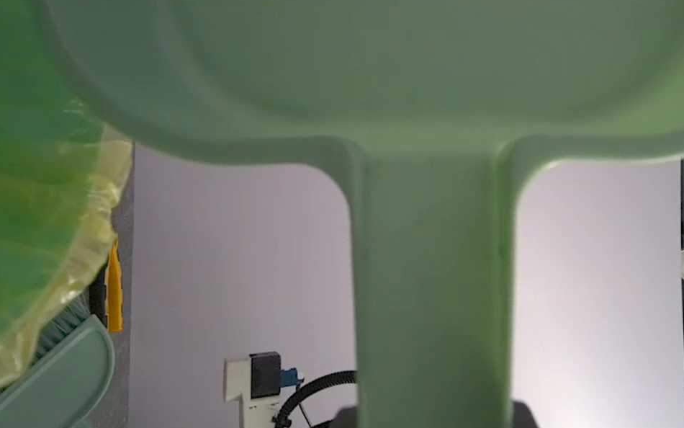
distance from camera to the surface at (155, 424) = 84.9 cm
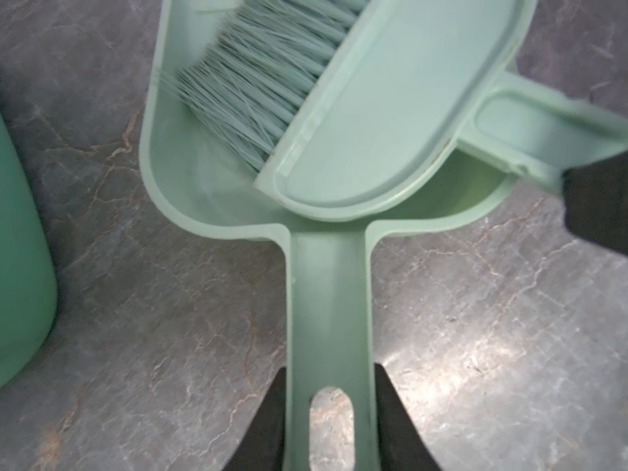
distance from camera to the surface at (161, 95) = 11.7 cm
